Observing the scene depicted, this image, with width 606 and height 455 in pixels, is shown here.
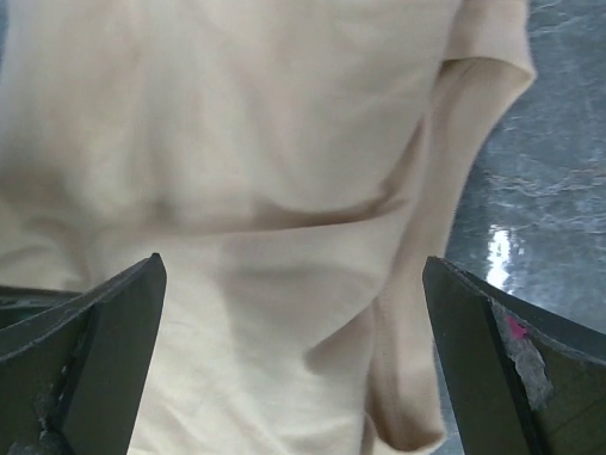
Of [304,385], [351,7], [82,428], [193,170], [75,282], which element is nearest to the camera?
[82,428]

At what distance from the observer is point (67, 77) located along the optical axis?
19.2cm

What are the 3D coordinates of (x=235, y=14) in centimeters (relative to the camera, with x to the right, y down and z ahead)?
(-2.6, -8.1, 17.4)

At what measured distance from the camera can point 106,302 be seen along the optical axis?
0.106m

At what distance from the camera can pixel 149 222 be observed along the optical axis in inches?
8.32

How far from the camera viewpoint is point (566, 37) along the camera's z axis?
180mm

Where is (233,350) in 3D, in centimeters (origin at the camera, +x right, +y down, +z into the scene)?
(-2.7, 4.8, 18.4)

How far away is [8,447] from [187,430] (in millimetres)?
143

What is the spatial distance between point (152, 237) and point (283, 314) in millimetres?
75

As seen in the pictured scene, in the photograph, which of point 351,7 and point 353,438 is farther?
point 353,438

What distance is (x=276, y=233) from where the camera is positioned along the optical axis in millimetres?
182

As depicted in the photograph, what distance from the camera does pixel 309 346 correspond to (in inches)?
6.70

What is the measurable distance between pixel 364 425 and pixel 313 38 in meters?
0.156

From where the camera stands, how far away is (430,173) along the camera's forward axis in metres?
0.196

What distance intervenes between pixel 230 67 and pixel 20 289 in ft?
0.372

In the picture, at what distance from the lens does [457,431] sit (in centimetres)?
21.0

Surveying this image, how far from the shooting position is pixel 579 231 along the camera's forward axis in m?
0.188

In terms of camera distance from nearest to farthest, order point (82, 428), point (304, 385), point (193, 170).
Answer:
point (82, 428)
point (304, 385)
point (193, 170)

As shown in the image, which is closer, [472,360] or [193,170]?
[472,360]

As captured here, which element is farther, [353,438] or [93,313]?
[353,438]

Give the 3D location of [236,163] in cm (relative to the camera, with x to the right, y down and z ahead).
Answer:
(-2.7, -2.6, 18.9)

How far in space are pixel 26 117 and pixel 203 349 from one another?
123 mm

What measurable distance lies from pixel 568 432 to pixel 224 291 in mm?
132
